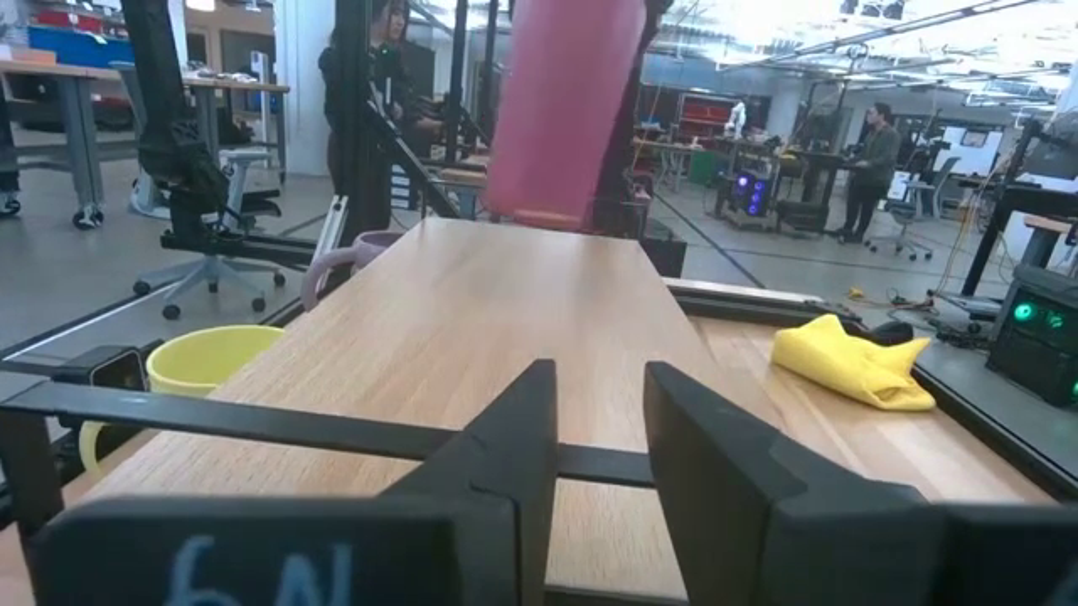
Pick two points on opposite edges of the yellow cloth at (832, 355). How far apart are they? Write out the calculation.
True size: about 14.5 cm
Edges: (776, 341), (909, 375)
Size in the image = sqrt((909 - 776)^2 + (375 - 341)^2) = 137 px
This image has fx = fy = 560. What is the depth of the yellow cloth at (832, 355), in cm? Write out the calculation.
Distance = focal length * true size / size in the image = 560 * 14.5 / 137 = 59.3 cm
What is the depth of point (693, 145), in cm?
495.4
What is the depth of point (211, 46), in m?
4.256
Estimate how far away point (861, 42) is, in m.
4.725
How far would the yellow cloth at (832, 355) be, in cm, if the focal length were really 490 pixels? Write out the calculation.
Distance = focal length * true size / size in the image = 490 * 14.5 / 137 = 51.9 cm
